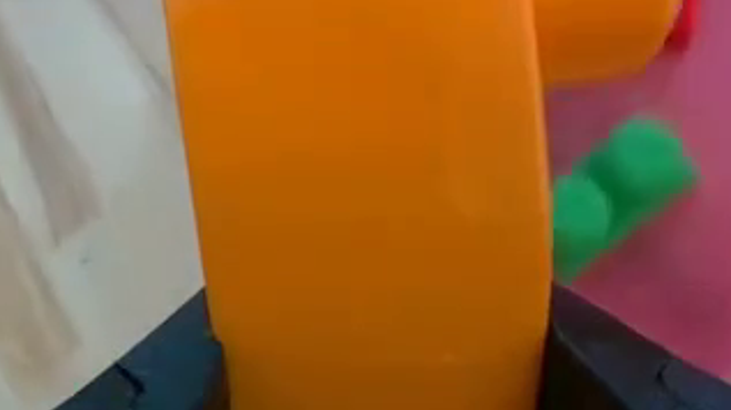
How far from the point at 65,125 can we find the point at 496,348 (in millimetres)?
336

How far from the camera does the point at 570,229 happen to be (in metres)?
0.27

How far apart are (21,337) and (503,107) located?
13.06 inches

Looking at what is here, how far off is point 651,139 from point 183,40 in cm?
22.6

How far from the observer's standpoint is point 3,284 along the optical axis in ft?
1.17

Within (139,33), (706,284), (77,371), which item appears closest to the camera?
(706,284)

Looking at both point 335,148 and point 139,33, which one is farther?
point 139,33

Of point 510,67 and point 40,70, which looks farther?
point 40,70

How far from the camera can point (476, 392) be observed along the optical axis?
3.27 inches

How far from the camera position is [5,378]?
0.34 meters

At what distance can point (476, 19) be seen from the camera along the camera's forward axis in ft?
0.24

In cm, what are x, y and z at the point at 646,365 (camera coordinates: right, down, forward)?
(2.8, 1.6, 7.8)

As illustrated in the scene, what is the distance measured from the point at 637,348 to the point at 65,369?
1.024ft

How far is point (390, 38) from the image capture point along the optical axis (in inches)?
2.94

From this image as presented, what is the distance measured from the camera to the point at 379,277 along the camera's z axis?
80 mm

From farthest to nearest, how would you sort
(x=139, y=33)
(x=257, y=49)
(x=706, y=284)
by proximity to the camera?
(x=139, y=33)
(x=706, y=284)
(x=257, y=49)

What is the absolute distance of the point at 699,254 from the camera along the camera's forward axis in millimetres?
292

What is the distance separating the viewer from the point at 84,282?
34.7cm

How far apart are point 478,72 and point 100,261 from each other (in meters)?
0.31

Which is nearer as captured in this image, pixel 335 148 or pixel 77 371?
pixel 335 148

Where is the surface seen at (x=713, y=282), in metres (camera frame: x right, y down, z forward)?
(0.129, 0.028, 0.289)

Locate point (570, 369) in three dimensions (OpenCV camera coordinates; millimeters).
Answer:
(22, 18, 82)

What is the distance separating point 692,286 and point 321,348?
24.5 centimetres
